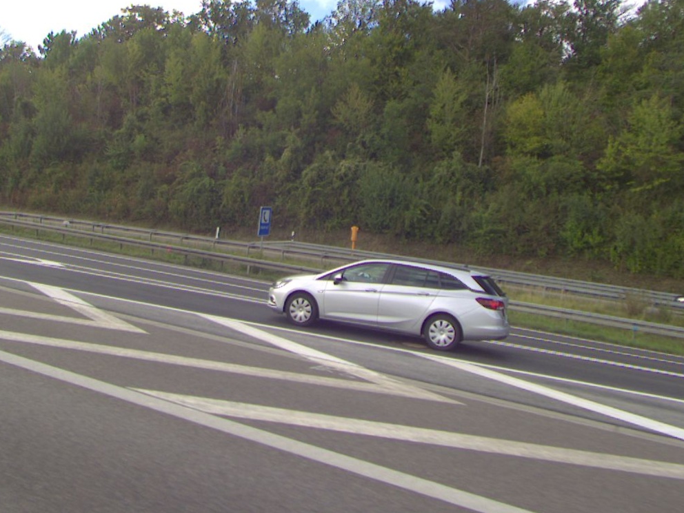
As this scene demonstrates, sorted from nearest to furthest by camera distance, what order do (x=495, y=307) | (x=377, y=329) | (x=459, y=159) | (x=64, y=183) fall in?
1. (x=495, y=307)
2. (x=377, y=329)
3. (x=459, y=159)
4. (x=64, y=183)

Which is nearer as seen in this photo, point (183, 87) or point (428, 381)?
point (428, 381)

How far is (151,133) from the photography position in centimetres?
5751

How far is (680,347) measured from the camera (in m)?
22.2

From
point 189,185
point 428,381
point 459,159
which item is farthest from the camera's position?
point 189,185

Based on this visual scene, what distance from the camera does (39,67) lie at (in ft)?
240

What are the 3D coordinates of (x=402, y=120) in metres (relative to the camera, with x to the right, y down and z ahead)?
(4.13, -9.18, 48.27)

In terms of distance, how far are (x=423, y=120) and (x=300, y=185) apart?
11.8 metres

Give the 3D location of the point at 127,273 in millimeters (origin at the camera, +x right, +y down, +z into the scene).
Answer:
(-6475, 505, 19953)

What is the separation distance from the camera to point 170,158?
53474 mm

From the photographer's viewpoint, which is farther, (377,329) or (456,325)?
(377,329)

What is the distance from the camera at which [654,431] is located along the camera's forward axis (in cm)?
816

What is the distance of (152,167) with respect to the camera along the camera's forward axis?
52.5 m

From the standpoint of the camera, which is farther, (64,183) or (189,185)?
(64,183)

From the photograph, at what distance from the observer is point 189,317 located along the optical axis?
12.1m

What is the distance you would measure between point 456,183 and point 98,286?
3319 centimetres

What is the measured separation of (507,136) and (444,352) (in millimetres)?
39405

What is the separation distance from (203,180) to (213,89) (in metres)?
11.7

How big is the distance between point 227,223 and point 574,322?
28187 millimetres

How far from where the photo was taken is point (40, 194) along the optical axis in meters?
53.7

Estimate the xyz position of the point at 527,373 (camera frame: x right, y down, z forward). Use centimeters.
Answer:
(287, 176, 1111)

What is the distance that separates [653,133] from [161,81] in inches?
1615

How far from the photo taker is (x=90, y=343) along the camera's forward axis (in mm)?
8125
